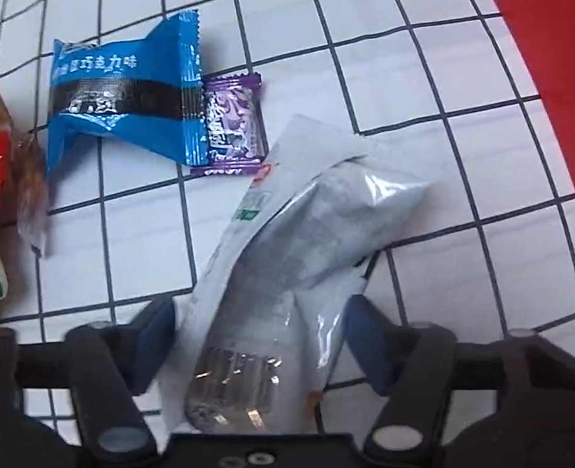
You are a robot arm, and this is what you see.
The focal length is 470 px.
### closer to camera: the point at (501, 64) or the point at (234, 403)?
Should be the point at (234, 403).

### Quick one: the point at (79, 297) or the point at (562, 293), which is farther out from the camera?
The point at (79, 297) lies farther out.

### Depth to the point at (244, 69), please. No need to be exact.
Close to 8 inches.

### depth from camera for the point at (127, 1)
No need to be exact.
Roughly 8 inches from the viewpoint.

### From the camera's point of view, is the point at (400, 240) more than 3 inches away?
Yes.

